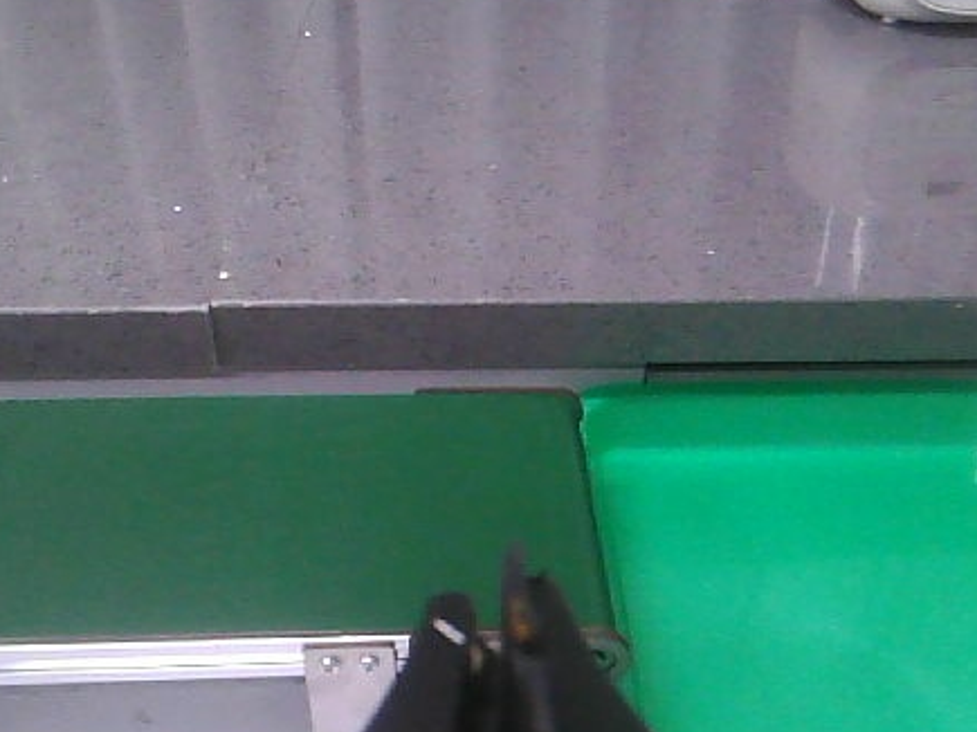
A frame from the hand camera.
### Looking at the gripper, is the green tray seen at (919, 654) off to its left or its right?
right

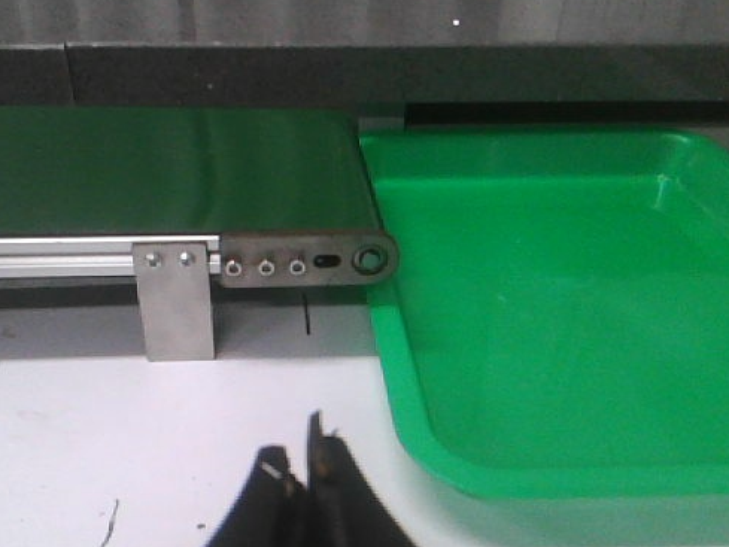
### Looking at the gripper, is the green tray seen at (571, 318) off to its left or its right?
right

